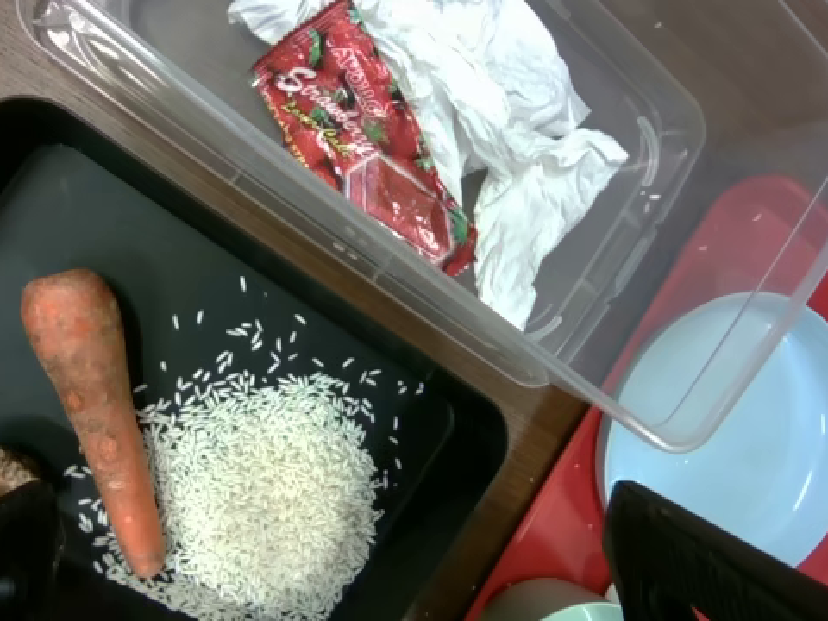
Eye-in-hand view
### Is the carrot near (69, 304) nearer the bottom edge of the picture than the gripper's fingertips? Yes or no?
no

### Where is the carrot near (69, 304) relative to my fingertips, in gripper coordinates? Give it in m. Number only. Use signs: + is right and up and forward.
-0.107, -0.024, 0.133

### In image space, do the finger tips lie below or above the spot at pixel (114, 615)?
above

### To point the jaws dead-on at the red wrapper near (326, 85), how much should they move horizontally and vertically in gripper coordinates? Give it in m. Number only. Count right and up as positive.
-0.004, 0.053

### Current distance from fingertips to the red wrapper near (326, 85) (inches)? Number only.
8.2

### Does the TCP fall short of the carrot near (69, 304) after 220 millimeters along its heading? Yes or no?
no

